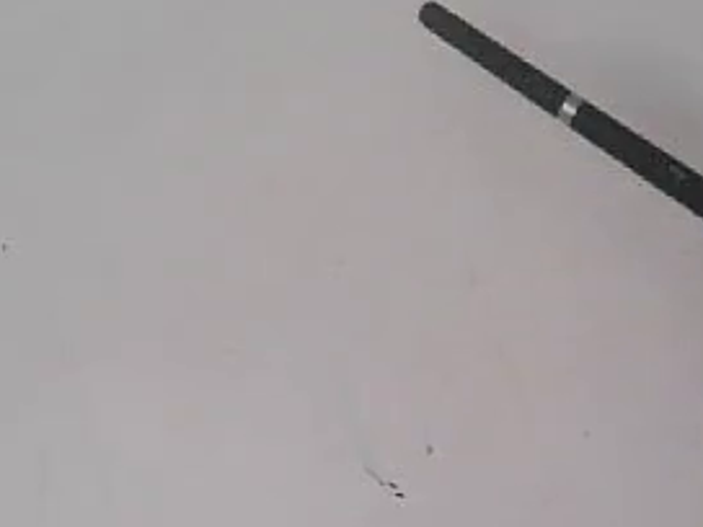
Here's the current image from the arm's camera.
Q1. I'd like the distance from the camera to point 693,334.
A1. Roughly 15.1 inches.

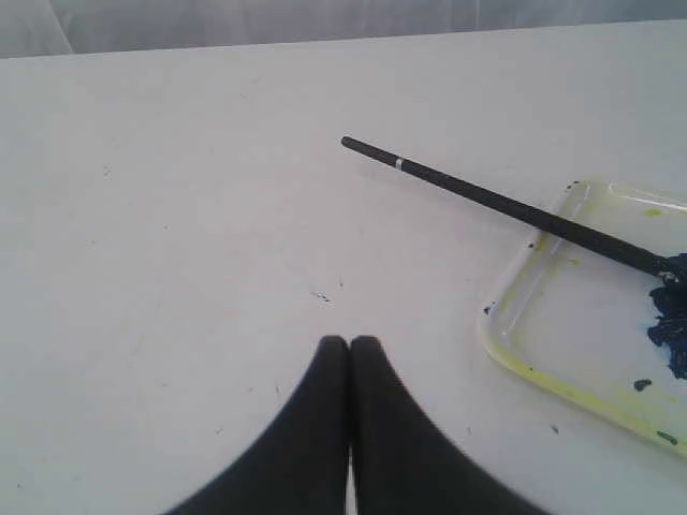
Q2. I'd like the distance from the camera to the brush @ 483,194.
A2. Roughly 14.1 inches.

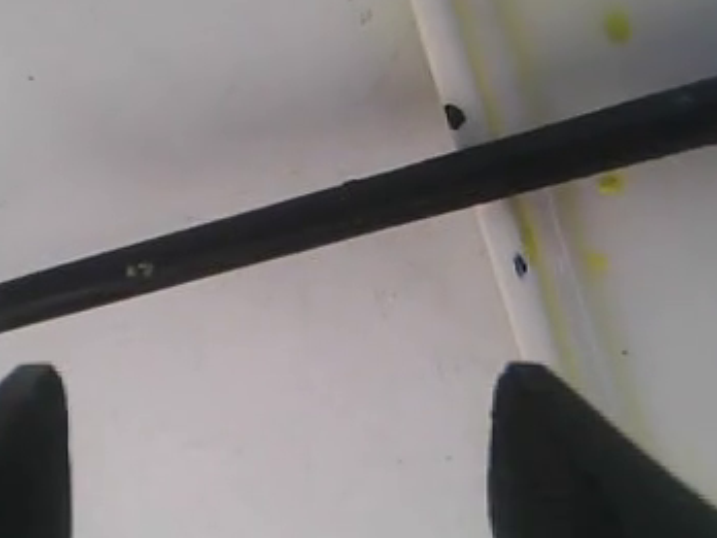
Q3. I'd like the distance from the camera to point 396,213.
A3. Roughly 7.9 inches.

